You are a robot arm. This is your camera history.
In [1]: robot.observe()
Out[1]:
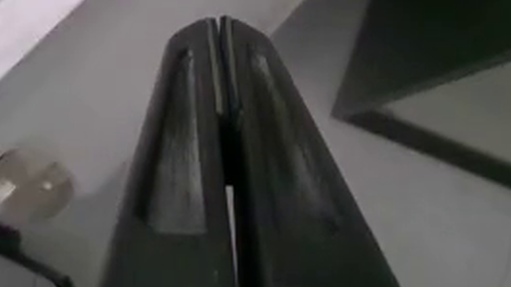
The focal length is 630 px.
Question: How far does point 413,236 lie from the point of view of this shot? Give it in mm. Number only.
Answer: 1093

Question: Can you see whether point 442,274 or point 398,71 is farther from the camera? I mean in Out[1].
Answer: point 442,274

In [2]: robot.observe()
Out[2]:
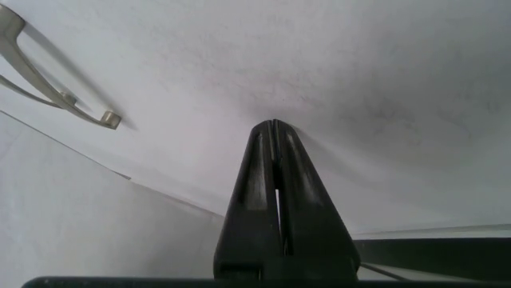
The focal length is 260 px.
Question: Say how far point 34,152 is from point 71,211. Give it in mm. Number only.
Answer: 284

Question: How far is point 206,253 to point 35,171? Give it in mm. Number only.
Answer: 708

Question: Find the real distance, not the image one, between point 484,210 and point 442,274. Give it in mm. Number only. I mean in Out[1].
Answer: 127

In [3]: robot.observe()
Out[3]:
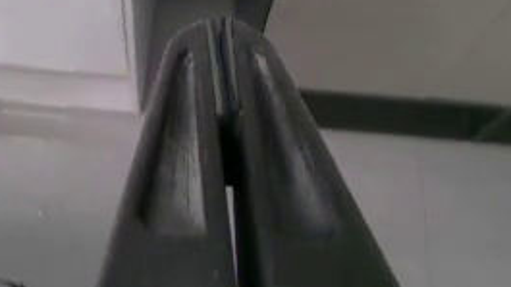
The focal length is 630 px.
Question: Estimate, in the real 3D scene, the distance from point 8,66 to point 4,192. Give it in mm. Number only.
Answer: 232

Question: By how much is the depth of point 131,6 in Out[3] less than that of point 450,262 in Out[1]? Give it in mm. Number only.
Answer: 229

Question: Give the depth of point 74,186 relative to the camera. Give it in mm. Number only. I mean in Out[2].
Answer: 934

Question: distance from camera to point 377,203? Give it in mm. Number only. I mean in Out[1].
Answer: 1081

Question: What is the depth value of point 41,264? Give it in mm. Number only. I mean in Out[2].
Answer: 859

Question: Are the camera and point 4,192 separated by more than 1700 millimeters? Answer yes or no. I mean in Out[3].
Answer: no

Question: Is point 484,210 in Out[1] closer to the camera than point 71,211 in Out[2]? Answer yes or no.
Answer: no

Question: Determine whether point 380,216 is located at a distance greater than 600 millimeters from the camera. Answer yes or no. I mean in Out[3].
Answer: yes

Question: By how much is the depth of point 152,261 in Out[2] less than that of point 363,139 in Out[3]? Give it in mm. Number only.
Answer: 359

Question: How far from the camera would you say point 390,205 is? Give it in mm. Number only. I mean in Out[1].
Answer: 1087

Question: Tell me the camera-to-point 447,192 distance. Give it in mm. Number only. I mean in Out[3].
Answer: 1233

